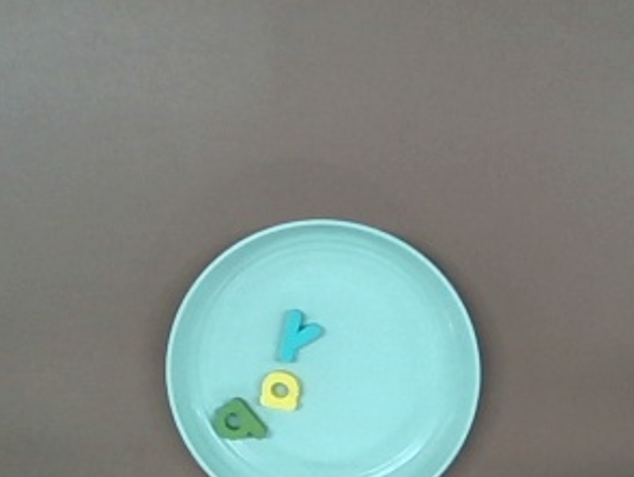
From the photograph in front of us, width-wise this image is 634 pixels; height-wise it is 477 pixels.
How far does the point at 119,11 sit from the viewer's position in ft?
1.775

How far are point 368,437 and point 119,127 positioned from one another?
10.06 inches

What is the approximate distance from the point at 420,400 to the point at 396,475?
0.173 ft

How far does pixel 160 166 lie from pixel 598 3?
0.291 meters

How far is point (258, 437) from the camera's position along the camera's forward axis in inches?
21.46

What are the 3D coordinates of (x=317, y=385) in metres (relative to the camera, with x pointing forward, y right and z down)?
(0.543, 0.000, 0.097)

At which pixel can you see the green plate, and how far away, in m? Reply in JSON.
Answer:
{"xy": [390, 374], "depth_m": 0.537}

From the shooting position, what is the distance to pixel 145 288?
0.556 m

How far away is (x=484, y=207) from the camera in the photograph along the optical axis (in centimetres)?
52.5

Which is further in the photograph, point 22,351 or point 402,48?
point 22,351

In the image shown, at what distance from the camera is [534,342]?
0.528 m

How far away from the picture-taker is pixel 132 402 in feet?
1.851

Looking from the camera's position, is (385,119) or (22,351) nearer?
(385,119)

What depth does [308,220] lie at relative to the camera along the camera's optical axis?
1.768ft

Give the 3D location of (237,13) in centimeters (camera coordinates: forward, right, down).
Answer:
(53.3, -4.8, -13.7)

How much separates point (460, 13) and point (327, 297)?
19.4cm

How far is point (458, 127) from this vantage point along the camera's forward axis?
0.523 meters
